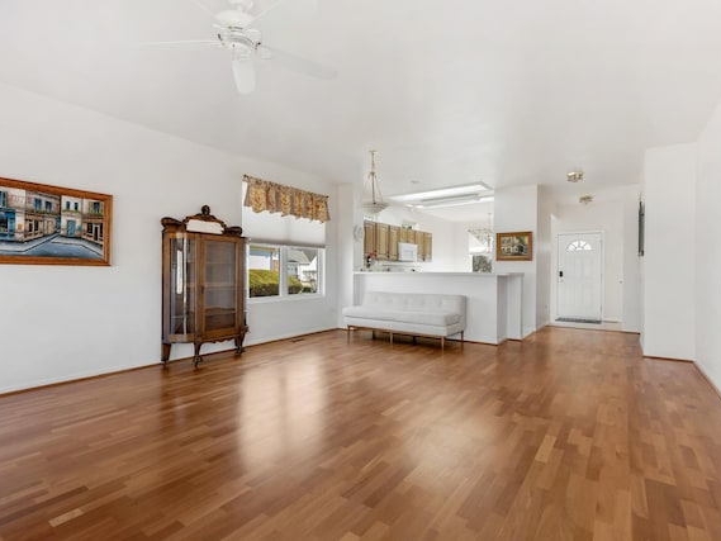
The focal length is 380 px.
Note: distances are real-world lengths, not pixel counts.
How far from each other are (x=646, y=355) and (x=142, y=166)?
258 inches

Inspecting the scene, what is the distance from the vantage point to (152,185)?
4.38m

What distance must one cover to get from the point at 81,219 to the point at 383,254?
225 inches

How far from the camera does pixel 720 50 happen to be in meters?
2.64

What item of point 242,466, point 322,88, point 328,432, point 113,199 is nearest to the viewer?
point 242,466

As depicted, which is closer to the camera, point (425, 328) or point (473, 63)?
point (473, 63)

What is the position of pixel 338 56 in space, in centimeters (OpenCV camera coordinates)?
(-16, -156, 276)

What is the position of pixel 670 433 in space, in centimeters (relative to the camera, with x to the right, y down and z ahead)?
(213, 112, 258)

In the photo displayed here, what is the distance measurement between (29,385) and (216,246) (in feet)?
7.28

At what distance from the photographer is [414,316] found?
220 inches

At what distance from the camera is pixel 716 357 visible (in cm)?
355

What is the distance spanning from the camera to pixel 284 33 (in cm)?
251

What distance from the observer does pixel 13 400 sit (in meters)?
3.20

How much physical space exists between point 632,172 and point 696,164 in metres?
1.32

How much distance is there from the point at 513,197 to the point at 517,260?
3.77 feet

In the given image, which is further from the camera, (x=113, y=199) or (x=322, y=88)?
(x=113, y=199)

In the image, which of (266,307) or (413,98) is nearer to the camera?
(413,98)

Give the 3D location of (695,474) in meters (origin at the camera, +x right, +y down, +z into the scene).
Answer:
(1.83, 1.12, 2.06)

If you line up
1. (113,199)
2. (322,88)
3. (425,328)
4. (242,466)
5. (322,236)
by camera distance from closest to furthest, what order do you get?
(242,466)
(322,88)
(113,199)
(425,328)
(322,236)

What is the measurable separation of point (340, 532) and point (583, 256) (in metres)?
8.67

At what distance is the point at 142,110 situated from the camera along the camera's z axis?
3.81m

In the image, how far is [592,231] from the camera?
8.34 meters

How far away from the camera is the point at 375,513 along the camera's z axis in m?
1.73
